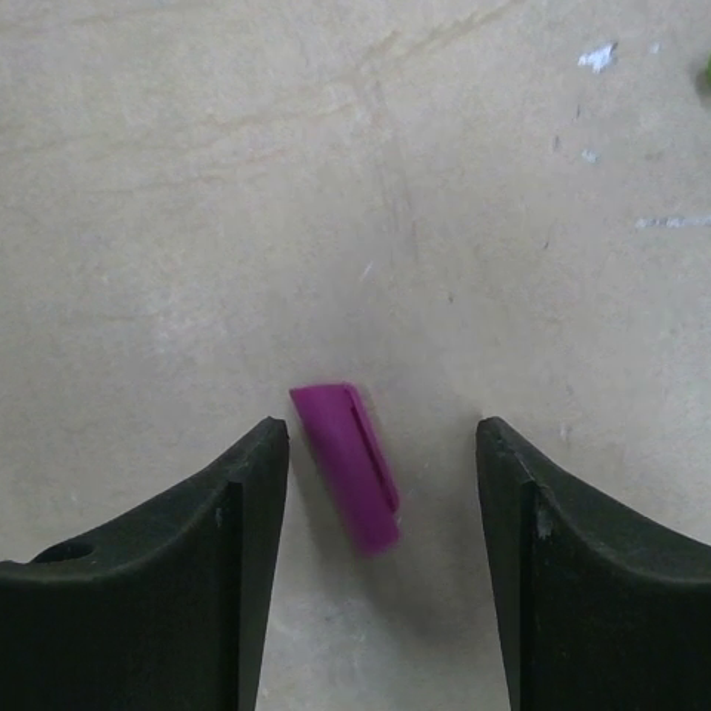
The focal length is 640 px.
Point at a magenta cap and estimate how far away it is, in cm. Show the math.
Position in the image: (342, 440)
Edge pixels: (321, 386), (385, 548)
Size in pixels = sqrt((385 - 321)^2 + (548 - 386)^2) = 174 px
Actual size ≈ 4.1 cm
Distance = focal length * actual size / size in pixels = 640 * 4.1 / 174 = 15.1 cm
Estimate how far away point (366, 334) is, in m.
0.155
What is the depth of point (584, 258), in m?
0.149
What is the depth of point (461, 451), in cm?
15.3
